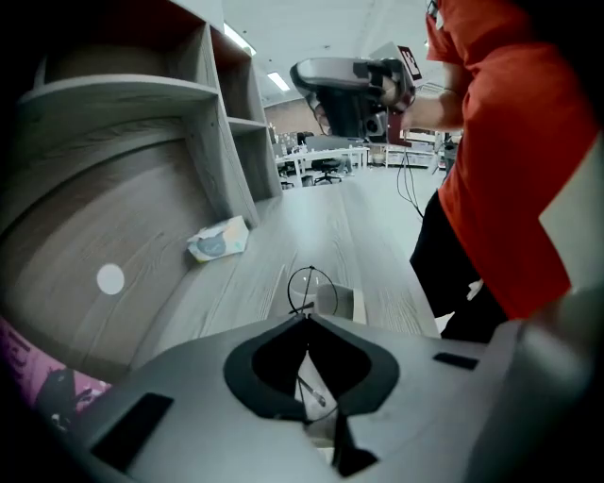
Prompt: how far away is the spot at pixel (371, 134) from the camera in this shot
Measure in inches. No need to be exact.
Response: 6 inches

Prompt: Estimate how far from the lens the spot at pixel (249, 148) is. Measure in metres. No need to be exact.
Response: 0.45 metres

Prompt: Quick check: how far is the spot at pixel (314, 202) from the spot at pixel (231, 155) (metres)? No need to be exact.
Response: 0.26 metres

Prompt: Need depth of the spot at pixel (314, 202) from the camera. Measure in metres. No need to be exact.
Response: 0.43 metres

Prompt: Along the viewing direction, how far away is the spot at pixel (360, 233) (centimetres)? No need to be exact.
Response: 28 centimetres

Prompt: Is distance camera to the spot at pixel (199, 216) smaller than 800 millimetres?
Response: Yes

